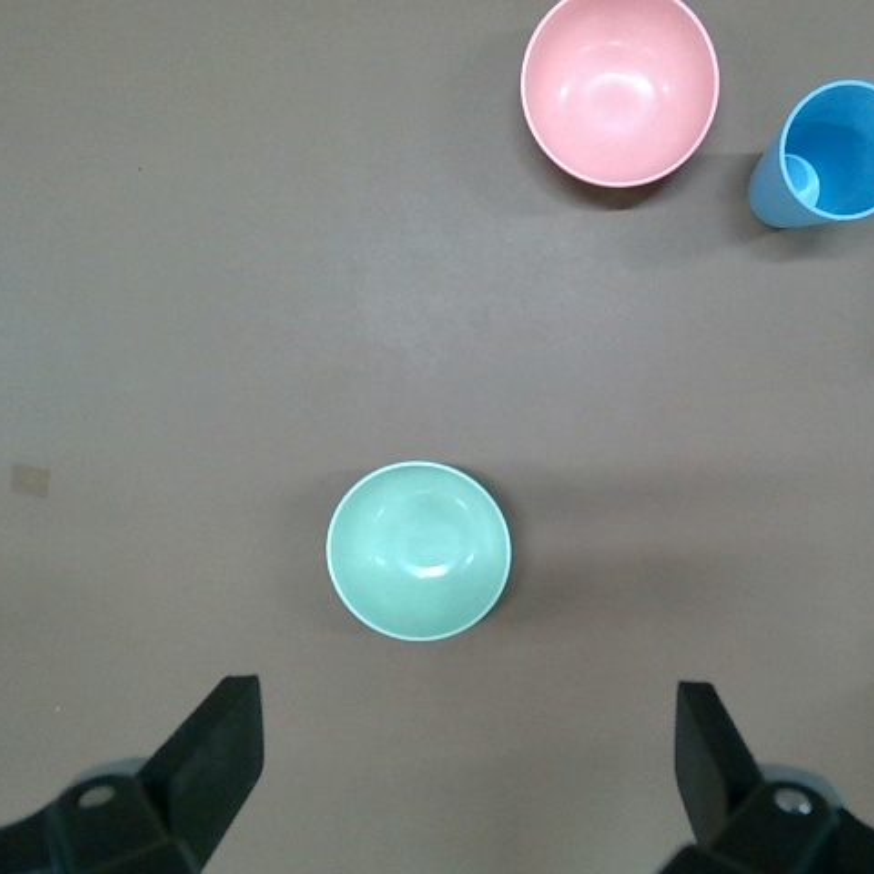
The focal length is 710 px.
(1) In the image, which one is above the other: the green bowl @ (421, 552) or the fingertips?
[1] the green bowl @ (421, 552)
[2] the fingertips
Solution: [1] the green bowl @ (421, 552)
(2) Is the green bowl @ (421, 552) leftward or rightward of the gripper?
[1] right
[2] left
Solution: [2] left
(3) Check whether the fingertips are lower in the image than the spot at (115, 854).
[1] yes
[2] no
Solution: [2] no
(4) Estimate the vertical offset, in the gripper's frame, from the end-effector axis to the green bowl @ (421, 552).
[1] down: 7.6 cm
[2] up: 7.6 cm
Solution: [1] down: 7.6 cm
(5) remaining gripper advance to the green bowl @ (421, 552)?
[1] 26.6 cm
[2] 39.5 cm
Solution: [2] 39.5 cm
